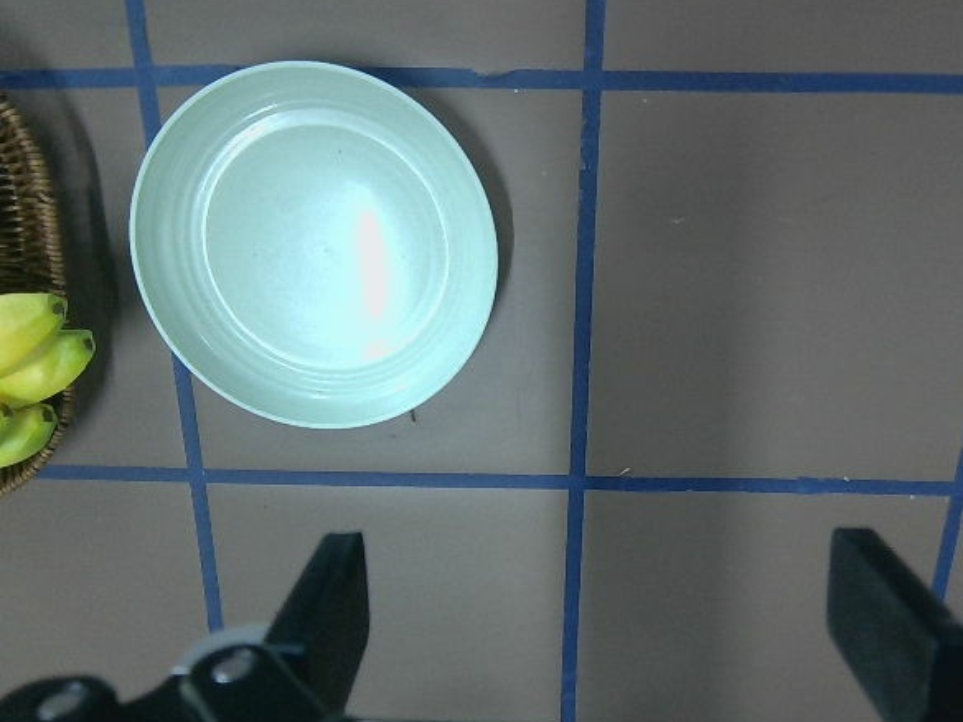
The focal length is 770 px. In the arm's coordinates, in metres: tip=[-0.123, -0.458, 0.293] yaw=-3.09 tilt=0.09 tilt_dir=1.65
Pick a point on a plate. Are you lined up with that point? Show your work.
Plate: at (317, 254)
Going straight down, the gripper lands at: (570, 277)
Offset right in the picture: about -0.140 m
Offset up in the picture: about 0.016 m
Picture right, in the arm's axes = (cos(yaw), sin(yaw)) = (cos(-3.09), sin(-3.09)) = (-0.999, -0.052)
Picture up, in the arm's axes = (-sin(yaw), cos(yaw)) = (0.052, -0.999)
Move = offset right * picture right + offset up * picture up = -0.140 * (-0.999, -0.052) + 0.016 * (0.052, -0.999) = (0.141, -0.009) m
Target = tip + move = (-0.123, -0.458) + (0.141, -0.009) = (0.018, -0.467) m
Distance to move = sqrt(0.141^2 + (-0.009)^2) = 0.141 m
Lined up (within 0.02 m)? 0.141 >= 0.02, so no
